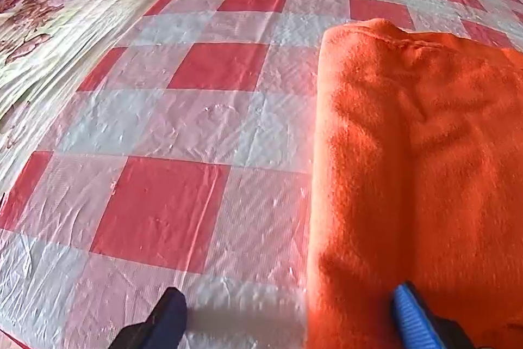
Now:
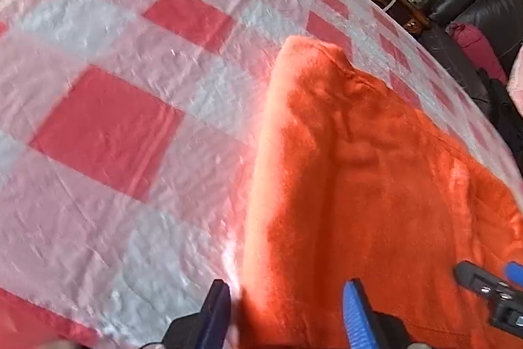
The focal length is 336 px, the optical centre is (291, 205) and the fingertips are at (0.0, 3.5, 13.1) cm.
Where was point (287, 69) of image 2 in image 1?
[329, 70]
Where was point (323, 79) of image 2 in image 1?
[372, 63]
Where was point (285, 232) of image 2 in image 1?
[344, 259]
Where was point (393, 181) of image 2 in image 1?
[494, 144]
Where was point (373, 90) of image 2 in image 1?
[438, 49]
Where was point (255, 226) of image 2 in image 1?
[312, 261]
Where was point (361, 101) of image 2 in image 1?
[429, 67]
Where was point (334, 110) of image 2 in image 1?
[395, 92]
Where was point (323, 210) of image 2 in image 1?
[401, 216]
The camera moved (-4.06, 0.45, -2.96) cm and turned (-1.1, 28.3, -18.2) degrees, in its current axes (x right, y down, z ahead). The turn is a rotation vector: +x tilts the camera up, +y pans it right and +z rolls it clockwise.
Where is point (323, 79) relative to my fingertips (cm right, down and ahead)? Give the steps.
In image 1: (372, 63)
Lens distortion: too large to triangulate
Depth ≈ 21.9 cm
Right of the camera ≈ 2.2 cm
Down from the camera ≈ -8.6 cm
Offset = (right, down, depth) − fingertips = (2.2, -8.6, 21.9) − (0.0, 3.5, 13.1) = (2.2, -12.1, 8.8) cm
Between the fingers? no
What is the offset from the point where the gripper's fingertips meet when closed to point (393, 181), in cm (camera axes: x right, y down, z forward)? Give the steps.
In image 1: (494, 144)
Lens distortion: too large to triangulate
Depth ≈ 23.5 cm
Right of the camera ≈ 7.4 cm
Down from the camera ≈ -1.7 cm
Offset = (right, down, depth) − fingertips = (7.4, -1.7, 23.5) − (0.0, 3.5, 13.1) = (7.4, -5.2, 10.4) cm
Between the fingers? no
